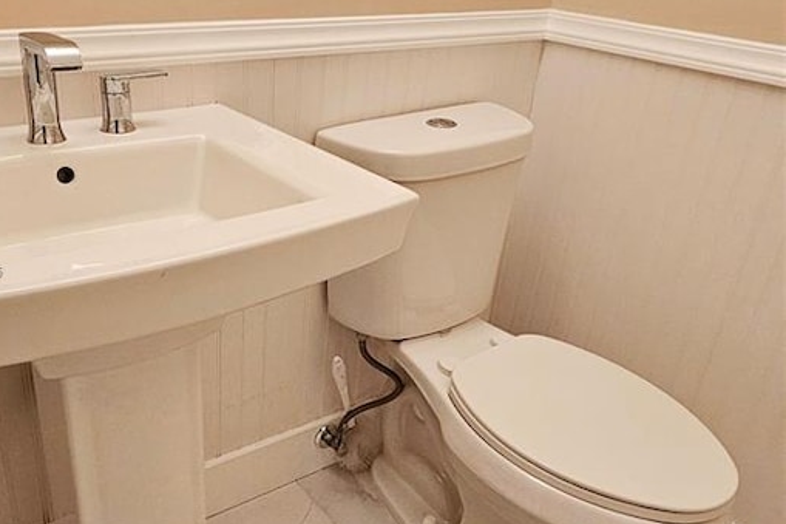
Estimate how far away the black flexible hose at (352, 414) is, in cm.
147.9
